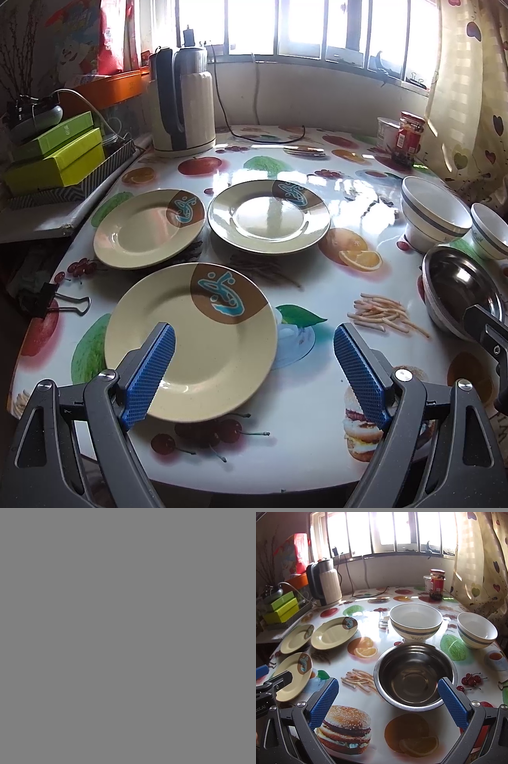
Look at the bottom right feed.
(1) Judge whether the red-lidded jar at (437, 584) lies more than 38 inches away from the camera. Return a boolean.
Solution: False
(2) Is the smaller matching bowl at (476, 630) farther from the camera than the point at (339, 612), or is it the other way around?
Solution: Of the pair the smaller matching bowl at (476, 630) and the point at (339, 612), the one farther out is the point at (339, 612).
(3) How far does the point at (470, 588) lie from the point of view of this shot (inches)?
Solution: The point at (470, 588) appears at a camera distance of 17.9 inches.
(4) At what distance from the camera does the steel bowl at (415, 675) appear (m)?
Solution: The steel bowl at (415, 675) is at a depth of 0.202 meters.
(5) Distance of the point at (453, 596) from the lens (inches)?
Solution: The camera sees the point at (453, 596) at a depth of 22.1 inches.
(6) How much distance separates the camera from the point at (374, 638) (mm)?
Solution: In this image, the depth of the point at (374, 638) is roughly 302 millimeters.
